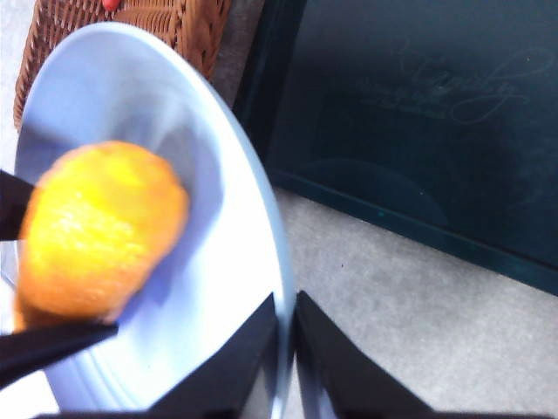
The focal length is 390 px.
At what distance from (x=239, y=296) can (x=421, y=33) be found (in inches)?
7.10

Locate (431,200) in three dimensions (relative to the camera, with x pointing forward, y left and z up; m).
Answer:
(0.211, -0.078, 0.004)

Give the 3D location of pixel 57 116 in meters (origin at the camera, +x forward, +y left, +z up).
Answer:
(0.179, 0.103, 0.042)

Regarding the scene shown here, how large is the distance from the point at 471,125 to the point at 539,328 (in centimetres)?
10.3

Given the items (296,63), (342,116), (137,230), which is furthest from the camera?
(296,63)

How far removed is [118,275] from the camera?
0.434 feet

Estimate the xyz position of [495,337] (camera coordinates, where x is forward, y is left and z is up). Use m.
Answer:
(0.191, -0.101, -0.062)

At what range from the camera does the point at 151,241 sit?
0.13 m

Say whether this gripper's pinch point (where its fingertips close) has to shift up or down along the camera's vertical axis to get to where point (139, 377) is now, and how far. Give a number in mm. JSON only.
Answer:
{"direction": "down", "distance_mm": 44}

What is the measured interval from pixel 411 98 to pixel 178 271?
15.7cm

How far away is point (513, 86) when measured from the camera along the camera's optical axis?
0.20 meters

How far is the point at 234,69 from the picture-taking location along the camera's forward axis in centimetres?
30.0

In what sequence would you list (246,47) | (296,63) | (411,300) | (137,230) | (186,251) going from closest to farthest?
(137,230) < (186,251) < (411,300) < (296,63) < (246,47)

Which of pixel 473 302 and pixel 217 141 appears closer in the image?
pixel 217 141

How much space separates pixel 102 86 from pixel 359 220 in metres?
0.15

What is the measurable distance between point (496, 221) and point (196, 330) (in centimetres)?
14.9

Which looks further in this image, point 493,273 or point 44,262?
point 493,273

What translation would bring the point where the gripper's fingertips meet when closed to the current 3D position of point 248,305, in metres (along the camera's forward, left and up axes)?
(0.010, 0.014, -0.004)

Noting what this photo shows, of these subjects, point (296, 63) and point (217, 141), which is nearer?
point (217, 141)

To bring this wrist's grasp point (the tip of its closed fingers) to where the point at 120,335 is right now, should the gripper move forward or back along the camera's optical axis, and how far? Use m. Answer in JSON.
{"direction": "forward", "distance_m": 0.057}

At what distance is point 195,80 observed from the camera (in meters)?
0.10

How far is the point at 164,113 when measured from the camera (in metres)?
0.15

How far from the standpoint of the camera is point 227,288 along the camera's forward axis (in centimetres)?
13.9

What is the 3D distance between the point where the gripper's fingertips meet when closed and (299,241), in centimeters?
13.2

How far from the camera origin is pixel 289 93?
0.879ft

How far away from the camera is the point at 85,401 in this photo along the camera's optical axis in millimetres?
181

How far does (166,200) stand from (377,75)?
0.16 metres
